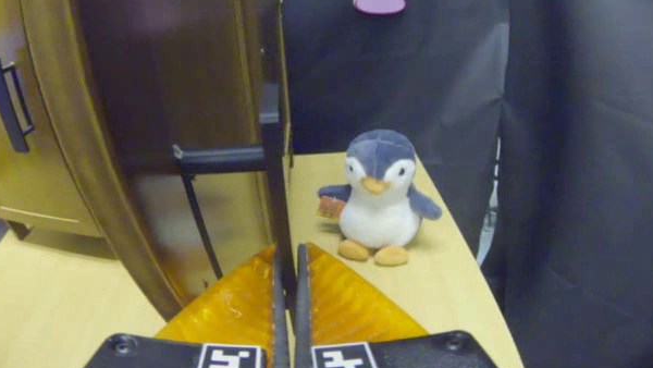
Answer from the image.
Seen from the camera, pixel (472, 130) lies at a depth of 98.3 centimeters.
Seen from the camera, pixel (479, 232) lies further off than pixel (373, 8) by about 47.3 centimeters.
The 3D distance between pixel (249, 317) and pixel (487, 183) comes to 116.0 centimeters.
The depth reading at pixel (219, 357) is 7.2 centimeters.
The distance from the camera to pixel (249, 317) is 10.0 centimeters.
